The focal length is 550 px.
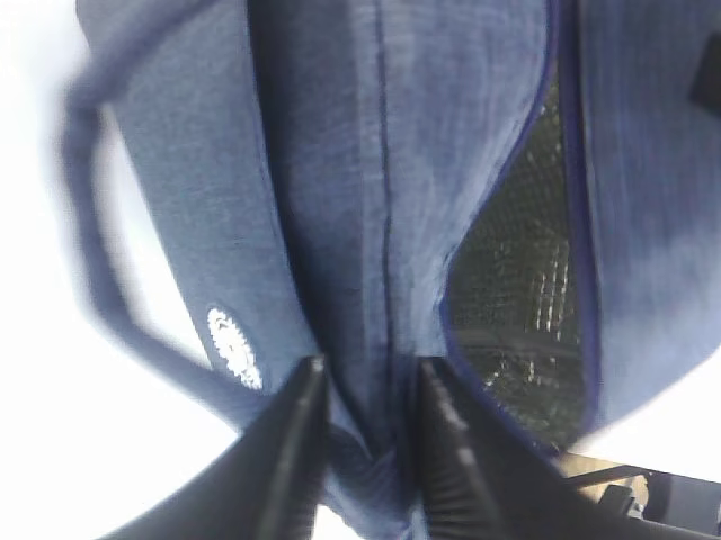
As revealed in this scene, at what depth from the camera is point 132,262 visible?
7.39 inches

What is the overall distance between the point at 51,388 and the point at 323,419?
0.414ft

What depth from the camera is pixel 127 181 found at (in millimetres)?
185

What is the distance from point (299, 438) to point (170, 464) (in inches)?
5.68

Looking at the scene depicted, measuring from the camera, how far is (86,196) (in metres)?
0.179

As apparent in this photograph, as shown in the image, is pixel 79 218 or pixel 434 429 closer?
pixel 434 429

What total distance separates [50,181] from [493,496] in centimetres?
16.4

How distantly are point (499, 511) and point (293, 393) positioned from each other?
0.131 feet

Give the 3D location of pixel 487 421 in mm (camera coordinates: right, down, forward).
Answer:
(18, 25, 82)

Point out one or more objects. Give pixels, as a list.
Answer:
- small round white logo (233, 348)

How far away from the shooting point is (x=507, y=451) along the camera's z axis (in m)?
0.075

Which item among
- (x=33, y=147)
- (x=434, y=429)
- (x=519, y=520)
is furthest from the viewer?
(x=33, y=147)

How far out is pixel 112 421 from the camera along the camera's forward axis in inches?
7.47

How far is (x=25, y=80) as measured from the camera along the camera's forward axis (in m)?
0.169

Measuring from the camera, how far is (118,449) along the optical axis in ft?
0.629

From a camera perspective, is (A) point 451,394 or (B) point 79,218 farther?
(B) point 79,218

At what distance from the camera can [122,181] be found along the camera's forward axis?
0.184 m

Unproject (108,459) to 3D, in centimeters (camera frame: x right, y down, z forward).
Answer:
(-8.7, 7.0, 19.0)
